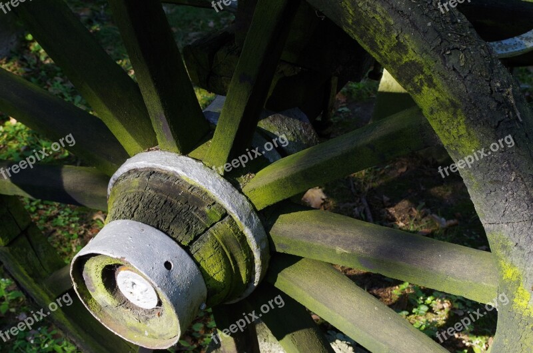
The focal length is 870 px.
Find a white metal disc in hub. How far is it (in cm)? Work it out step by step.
Position in the image: (136, 289)
Edge pixels: (118, 271), (155, 306)
Span in pixels = √((155 - 118)² + (306 - 271)²) = 51 px
Actual span ≈ 5.7 cm
Distance = focal length · actual span / span in pixels = 870 · 5.7 / 51 = 97.2 cm
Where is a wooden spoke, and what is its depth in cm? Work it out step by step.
Position in the image: (386, 252)
Edge pixels: (274, 224), (496, 280)
Span in pixels = √((496 - 274)² + (280 - 224)²) = 229 px
Actual span ≈ 24.4 cm
Distance = focal length · actual span / span in pixels = 870 · 24.4 / 229 = 92.7 cm
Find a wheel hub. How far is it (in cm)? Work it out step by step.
Position in the image: (168, 249)
Edge pixels: (102, 321), (228, 183)
Span in pixels = √((228 - 102)² + (321 - 183)²) = 187 px
Actual span ≈ 20.8 cm
Distance = focal length · actual span / span in pixels = 870 · 20.8 / 187 = 96.8 cm
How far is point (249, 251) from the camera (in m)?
0.987
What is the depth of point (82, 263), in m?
0.987
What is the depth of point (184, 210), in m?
0.960
